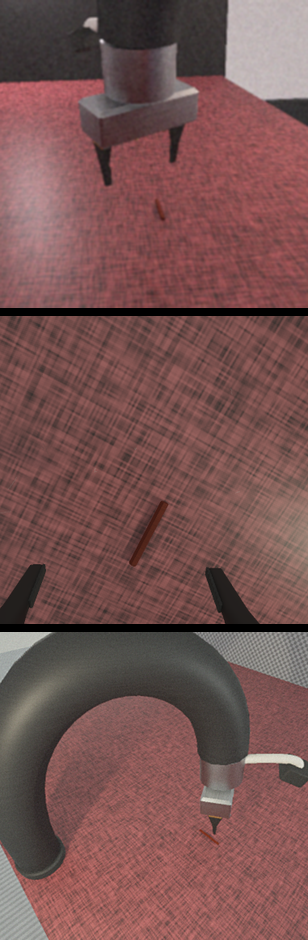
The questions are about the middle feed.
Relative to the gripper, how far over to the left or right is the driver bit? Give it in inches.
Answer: 0.6 to the right
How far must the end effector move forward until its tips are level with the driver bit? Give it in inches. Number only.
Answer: 1.9
